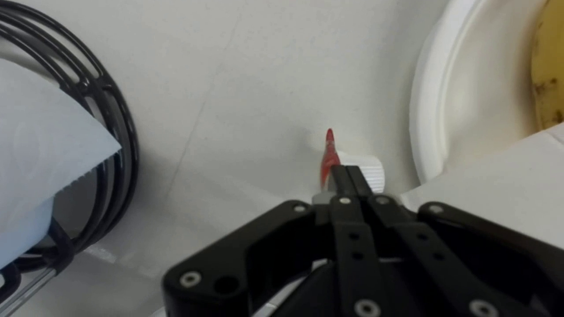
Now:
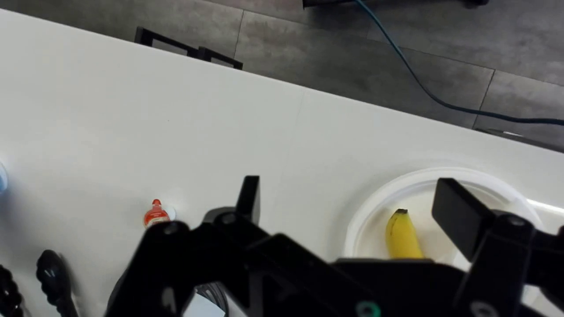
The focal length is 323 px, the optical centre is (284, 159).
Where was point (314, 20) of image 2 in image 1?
out of view
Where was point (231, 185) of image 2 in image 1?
out of view
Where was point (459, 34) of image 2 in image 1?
out of view
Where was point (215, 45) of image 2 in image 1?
out of view
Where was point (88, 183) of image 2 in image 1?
out of view
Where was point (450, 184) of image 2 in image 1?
on the gripper
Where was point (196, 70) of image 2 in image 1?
out of view
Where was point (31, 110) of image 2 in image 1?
out of view
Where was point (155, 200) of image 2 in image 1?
out of view
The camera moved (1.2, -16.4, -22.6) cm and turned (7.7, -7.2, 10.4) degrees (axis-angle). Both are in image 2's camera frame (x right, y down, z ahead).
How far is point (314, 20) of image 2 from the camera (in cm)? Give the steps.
Same point in image 1: out of view, so can't triangulate
Estimated depth ~ 117.8 cm
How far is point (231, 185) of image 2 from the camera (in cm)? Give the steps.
Same point in image 1: out of view, so can't triangulate
Estimated depth ~ 41.3 cm
